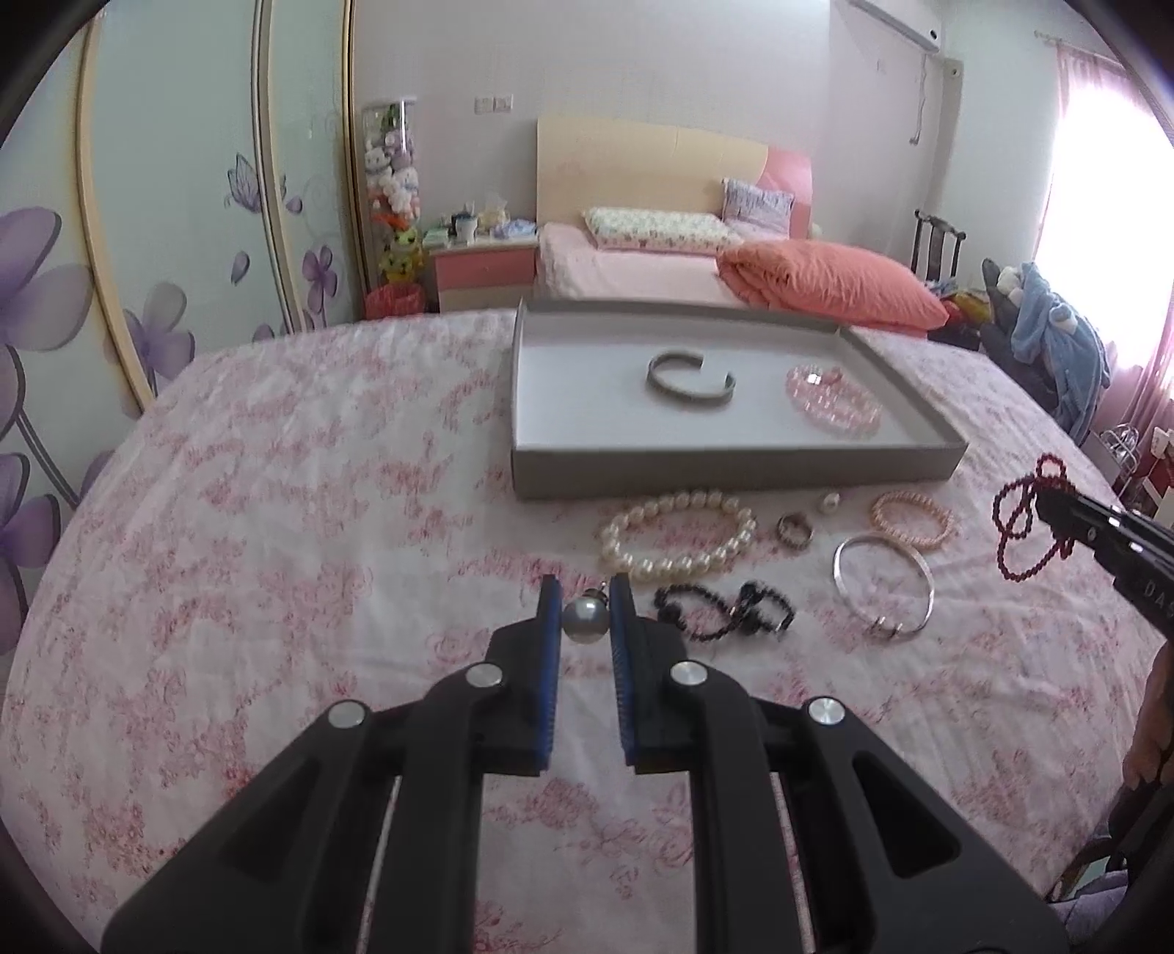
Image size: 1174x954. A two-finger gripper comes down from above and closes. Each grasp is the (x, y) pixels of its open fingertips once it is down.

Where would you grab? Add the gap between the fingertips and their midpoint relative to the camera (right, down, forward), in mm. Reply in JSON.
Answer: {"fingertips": [[657, 349], [697, 379]], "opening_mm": 54, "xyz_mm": [74, -93, 352]}

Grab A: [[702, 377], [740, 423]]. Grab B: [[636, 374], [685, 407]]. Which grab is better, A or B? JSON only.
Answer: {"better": "A", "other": "slips"}

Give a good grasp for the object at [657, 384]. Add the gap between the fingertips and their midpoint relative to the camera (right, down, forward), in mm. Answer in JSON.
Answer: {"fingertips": [[691, 387], [716, 420]], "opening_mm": 43, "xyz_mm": [84, -54, 311]}

